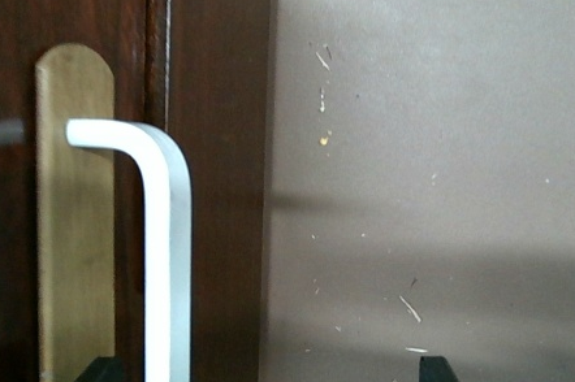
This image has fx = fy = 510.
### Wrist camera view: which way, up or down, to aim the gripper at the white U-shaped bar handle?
up

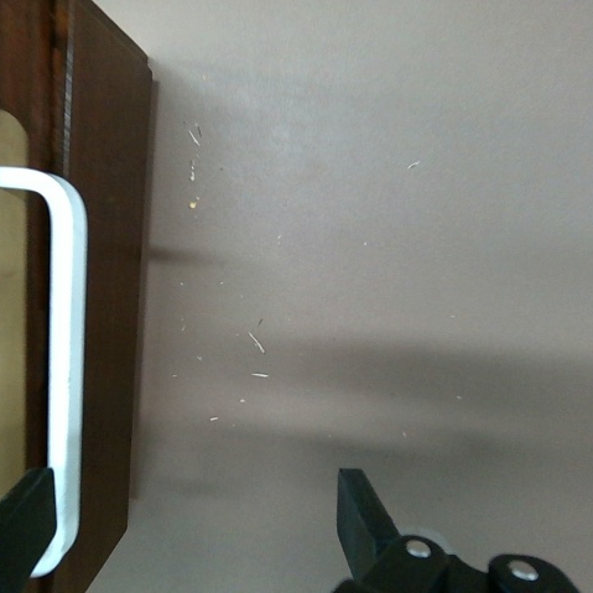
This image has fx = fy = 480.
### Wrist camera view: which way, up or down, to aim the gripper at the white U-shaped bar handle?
up

